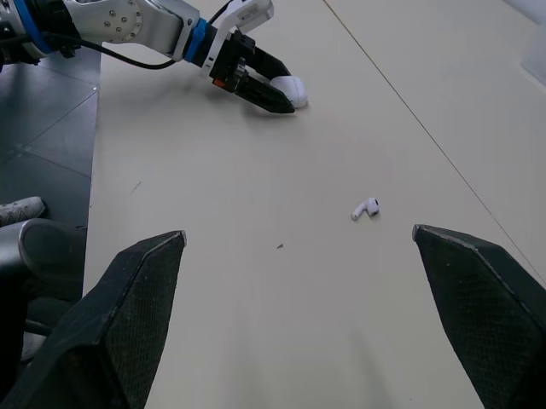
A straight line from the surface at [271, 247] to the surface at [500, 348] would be 0.23 meters long.
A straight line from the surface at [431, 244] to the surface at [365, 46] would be 0.49 meters long.
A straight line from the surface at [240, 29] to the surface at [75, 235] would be 0.31 meters long.
